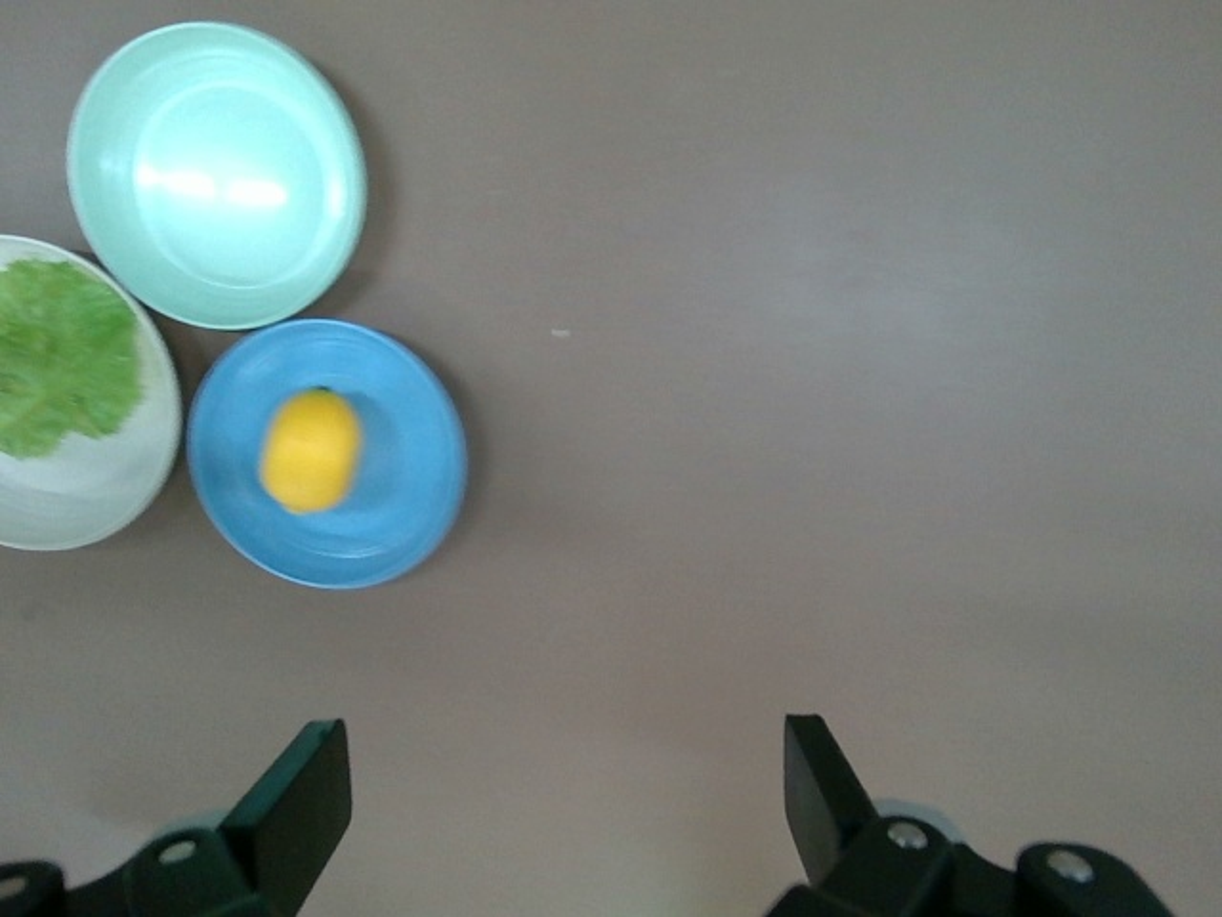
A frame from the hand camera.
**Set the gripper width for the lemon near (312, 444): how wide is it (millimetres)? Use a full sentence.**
The real width of the lemon near (312, 444) is roughly 63 millimetres.

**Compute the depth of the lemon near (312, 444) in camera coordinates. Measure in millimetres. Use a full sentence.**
The range from the camera to the lemon near (312, 444) is 494 millimetres.

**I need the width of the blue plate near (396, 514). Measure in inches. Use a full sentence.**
From the image, the width of the blue plate near (396, 514) is estimated at 7.9 inches.

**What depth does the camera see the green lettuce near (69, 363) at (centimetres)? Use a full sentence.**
The camera sees the green lettuce near (69, 363) at a depth of 52.6 centimetres.

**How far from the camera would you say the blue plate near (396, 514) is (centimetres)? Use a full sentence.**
In camera coordinates, the blue plate near (396, 514) has a depth of 55.5 centimetres.

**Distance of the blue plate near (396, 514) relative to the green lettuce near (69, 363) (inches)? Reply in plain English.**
Straight-line distance, the green lettuce near (69, 363) to the blue plate near (396, 514): 10.0 inches.

